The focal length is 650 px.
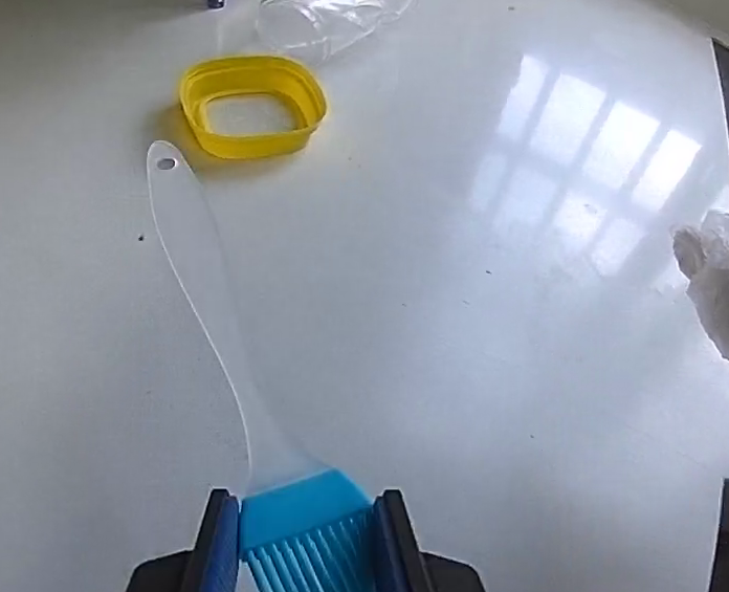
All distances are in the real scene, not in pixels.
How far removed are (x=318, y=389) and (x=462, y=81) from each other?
0.243 metres

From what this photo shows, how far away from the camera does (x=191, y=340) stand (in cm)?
23.6

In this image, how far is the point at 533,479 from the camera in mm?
228

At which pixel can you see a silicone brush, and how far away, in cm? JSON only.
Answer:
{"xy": [312, 579], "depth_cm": 11.4}

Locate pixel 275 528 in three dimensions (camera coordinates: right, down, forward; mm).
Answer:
(-17, 45, 118)

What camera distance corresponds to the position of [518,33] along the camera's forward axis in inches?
17.92

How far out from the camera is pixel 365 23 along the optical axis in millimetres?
361

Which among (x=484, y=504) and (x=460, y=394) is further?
(x=460, y=394)

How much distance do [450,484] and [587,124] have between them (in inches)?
10.70

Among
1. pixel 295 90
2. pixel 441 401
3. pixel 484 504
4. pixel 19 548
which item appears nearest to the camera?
pixel 19 548

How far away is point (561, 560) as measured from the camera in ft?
0.688

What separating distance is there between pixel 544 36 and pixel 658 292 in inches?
10.03

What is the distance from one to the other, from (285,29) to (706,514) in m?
0.330

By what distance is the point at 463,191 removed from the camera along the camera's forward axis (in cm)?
32.0

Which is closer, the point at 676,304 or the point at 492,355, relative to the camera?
the point at 492,355

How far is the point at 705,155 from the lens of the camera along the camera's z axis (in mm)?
409

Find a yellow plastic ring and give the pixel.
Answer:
[251, 108]

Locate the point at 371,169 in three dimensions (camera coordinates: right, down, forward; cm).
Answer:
(0.4, -6.3, 31.7)

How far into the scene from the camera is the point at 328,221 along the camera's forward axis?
288 millimetres
